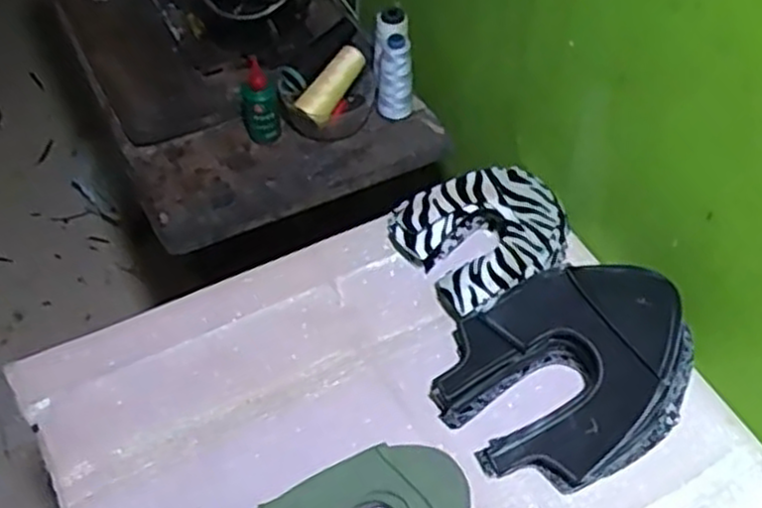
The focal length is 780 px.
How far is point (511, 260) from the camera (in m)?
0.827
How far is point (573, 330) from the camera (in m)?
0.702
